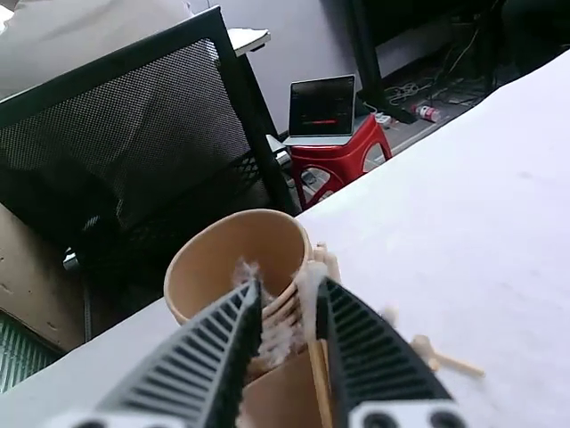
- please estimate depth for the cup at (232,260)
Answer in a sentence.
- That's 23.0 cm.
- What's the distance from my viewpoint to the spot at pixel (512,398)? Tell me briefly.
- Close to 26.1 cm.
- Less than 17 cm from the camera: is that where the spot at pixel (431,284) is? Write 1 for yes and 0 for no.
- 0
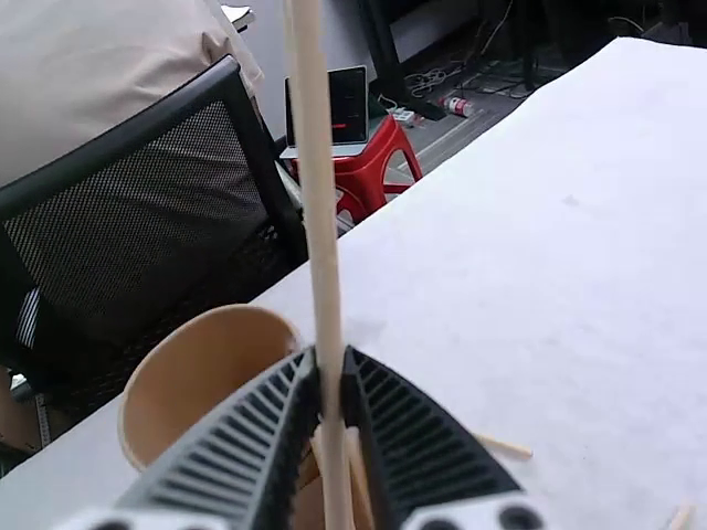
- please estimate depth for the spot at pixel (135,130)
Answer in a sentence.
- That's 57.4 cm.
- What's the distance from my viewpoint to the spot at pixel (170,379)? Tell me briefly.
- Close to 21.2 cm.
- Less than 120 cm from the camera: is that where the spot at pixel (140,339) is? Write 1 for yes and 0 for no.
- 1
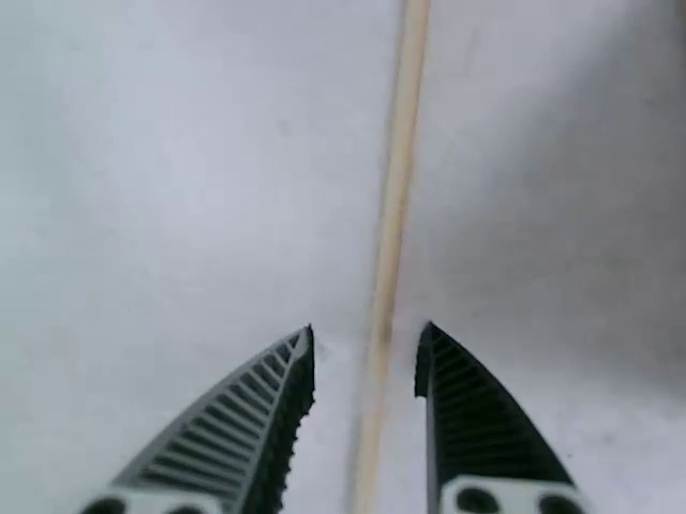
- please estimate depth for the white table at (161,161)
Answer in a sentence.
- That's 13.0 cm.
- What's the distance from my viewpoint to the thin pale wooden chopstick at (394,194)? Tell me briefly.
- Close to 12.9 cm.
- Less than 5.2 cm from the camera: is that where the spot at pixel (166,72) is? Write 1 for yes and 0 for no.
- 0
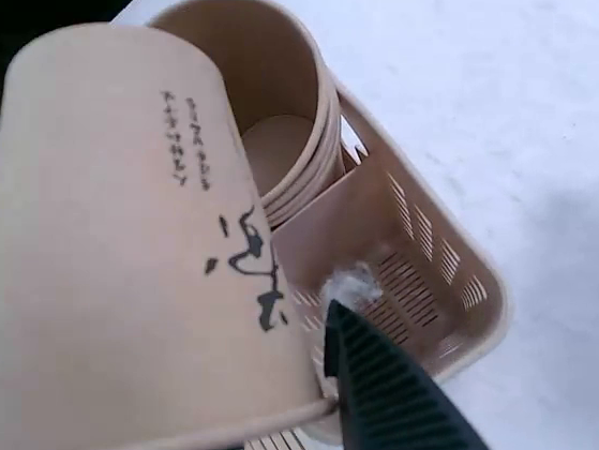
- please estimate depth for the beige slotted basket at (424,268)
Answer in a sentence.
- That's 27.4 cm.
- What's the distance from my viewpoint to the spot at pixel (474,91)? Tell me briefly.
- Close to 29.1 cm.
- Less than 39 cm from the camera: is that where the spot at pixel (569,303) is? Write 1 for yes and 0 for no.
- 1
